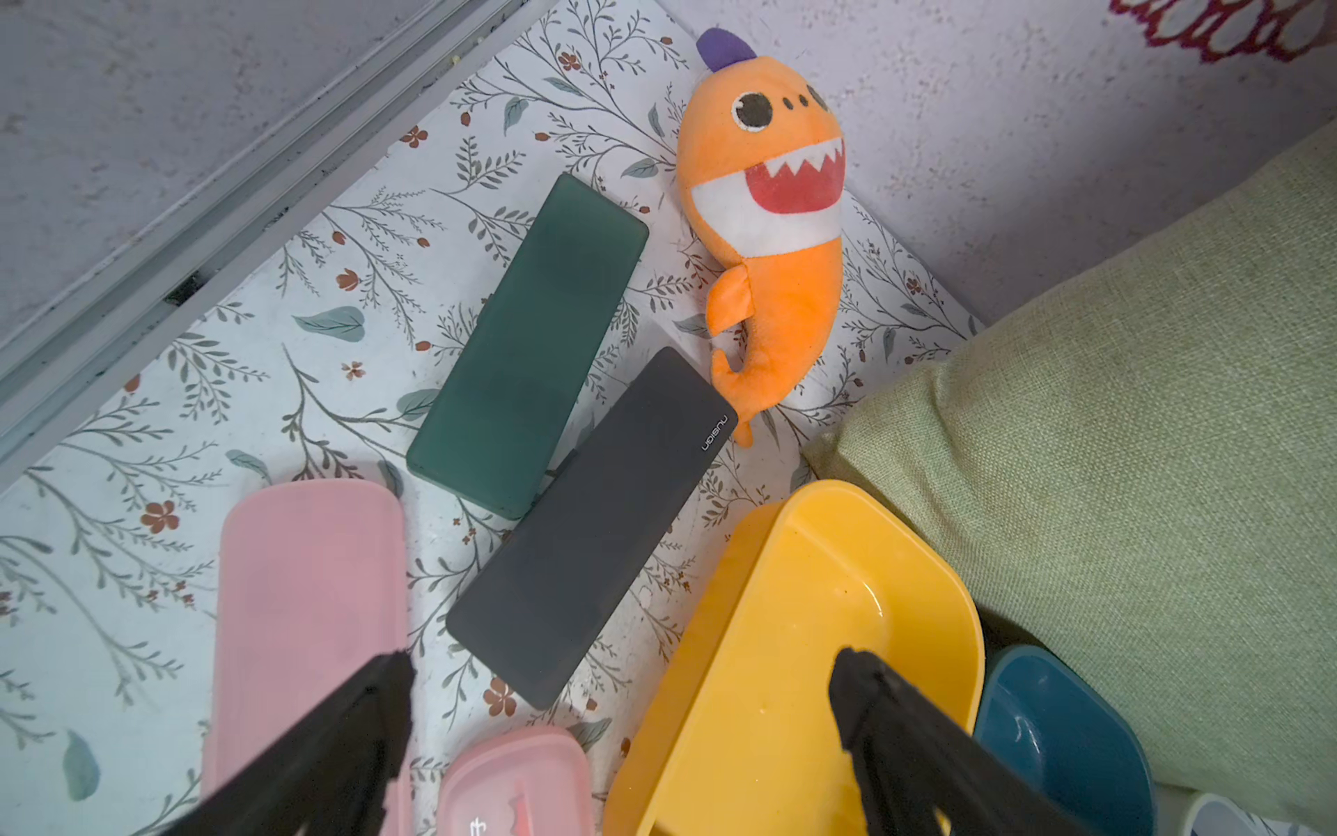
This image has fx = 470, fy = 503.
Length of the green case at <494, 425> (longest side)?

18.9 cm.

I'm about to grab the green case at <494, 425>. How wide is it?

6.7 cm.

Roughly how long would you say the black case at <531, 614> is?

19.0 cm.

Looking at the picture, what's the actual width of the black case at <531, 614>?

6.6 cm.

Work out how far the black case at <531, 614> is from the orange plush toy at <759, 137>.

27.5 cm.

